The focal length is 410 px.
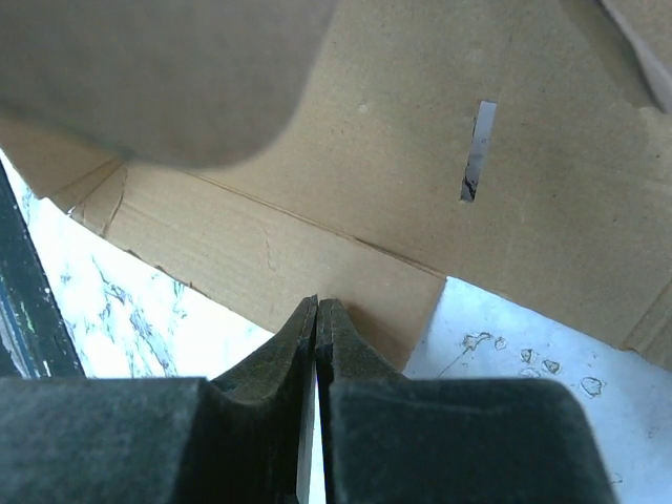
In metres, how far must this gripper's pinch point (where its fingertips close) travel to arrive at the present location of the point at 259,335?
0.053

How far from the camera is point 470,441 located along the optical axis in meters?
0.031

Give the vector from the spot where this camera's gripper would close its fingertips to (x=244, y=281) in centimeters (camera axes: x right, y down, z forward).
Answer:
(-3.5, -0.6, 3.7)

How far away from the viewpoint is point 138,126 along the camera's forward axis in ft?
0.651

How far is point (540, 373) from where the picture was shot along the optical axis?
0.131 metres

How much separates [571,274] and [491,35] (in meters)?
0.075

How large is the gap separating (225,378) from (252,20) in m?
0.141

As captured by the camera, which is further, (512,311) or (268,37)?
(268,37)

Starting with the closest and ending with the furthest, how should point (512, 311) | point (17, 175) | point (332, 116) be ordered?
point (512, 311)
point (332, 116)
point (17, 175)

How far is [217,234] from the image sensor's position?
190 millimetres

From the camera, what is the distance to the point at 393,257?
151mm

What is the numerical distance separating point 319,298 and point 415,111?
7.9 centimetres

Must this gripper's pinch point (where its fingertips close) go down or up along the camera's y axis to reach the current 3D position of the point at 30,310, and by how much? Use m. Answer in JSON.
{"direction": "down", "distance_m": 0.024}

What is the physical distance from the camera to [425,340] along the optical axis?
0.488 feet

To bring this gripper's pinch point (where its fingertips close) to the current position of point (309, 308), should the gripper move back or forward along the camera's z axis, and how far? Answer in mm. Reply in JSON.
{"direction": "back", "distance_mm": 20}

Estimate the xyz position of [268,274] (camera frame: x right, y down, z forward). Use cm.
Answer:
(-3.0, 0.9, 17.9)

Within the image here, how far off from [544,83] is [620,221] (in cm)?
4.4

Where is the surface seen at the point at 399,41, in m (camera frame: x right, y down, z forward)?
(0.020, -0.070, 0.135)

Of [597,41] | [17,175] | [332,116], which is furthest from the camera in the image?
[17,175]

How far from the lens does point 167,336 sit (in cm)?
22.5

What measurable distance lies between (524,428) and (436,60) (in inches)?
4.94

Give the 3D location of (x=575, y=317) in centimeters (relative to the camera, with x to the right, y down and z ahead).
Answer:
(7.1, 1.9, 12.3)

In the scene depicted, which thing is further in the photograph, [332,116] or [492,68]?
[332,116]

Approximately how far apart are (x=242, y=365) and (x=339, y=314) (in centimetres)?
4.2

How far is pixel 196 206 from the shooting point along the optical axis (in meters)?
0.195

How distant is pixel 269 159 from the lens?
172 millimetres
